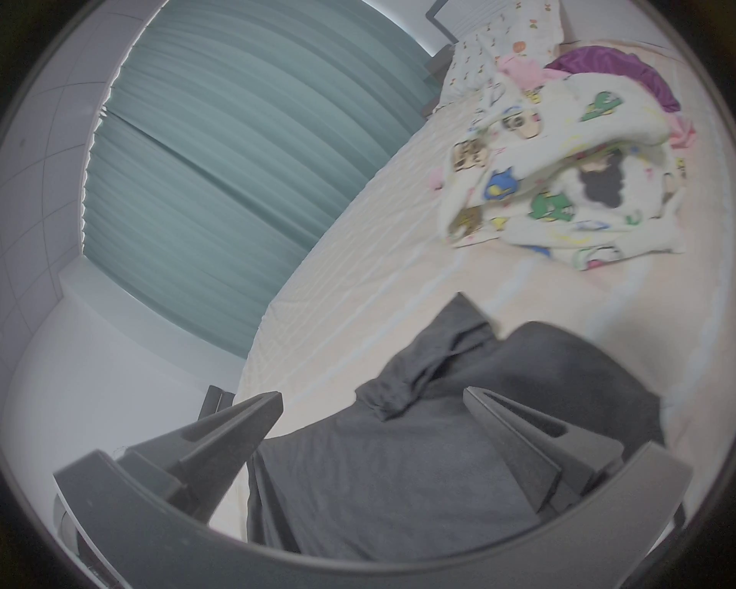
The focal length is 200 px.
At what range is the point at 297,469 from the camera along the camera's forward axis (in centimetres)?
22.5

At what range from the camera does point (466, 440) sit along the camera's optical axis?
113mm

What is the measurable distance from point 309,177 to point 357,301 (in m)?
1.204

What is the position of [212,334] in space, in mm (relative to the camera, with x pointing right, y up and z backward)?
(-1756, -439, -1891)

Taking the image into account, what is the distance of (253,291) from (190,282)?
66.4cm

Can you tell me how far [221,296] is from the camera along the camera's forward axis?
1.646 m

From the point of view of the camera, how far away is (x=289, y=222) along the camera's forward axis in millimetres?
1346

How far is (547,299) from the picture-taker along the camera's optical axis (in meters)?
0.123

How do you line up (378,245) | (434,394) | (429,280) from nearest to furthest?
(434,394) < (429,280) < (378,245)

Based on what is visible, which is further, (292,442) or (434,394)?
(292,442)

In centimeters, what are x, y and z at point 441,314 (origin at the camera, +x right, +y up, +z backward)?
(7.3, -1.9, -18.8)

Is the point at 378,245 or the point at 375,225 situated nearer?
the point at 378,245

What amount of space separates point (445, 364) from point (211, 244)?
1846mm

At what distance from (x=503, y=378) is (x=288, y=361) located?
48.1 cm

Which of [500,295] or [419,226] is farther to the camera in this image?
[419,226]

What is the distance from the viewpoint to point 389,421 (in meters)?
0.173

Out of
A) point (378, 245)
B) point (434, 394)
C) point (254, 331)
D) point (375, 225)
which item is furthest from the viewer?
point (254, 331)

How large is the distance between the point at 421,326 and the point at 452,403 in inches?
3.76

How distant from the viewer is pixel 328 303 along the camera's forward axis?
1.538 feet

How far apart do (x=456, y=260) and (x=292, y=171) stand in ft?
4.419

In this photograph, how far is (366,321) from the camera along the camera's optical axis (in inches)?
12.11

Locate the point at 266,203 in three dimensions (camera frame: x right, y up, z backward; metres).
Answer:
(-0.715, 0.652, -1.236)

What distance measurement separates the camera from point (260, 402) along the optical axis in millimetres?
73
